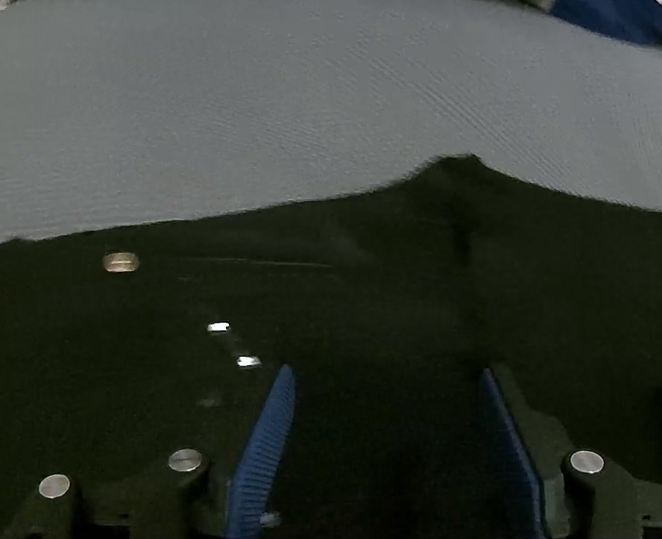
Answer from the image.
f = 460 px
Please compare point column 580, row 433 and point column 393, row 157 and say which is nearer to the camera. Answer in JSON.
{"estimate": "point column 580, row 433"}
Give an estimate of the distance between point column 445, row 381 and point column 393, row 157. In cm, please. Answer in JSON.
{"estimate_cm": 14.8}
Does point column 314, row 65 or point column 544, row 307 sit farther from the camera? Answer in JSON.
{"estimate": "point column 314, row 65"}
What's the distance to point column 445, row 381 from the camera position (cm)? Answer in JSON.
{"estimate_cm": 19.9}
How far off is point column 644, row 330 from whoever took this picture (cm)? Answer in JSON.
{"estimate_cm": 22.6}
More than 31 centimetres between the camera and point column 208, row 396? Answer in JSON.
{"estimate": false}
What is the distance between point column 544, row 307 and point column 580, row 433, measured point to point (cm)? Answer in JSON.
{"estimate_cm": 7.2}
